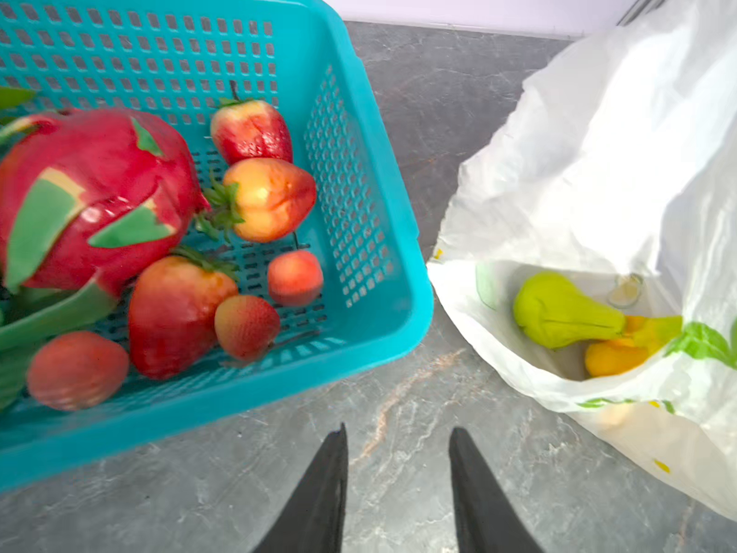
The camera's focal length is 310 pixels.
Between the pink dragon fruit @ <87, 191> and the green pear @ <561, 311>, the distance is 33 cm.
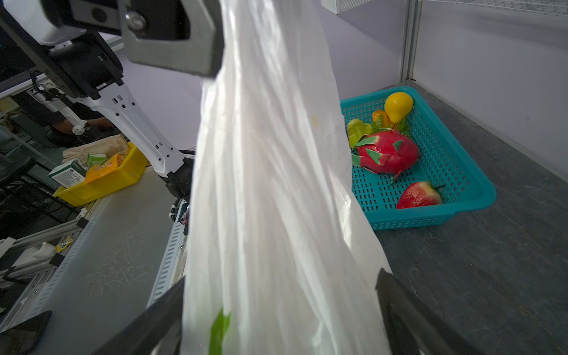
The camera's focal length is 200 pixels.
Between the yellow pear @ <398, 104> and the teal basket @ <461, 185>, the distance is 22 cm.
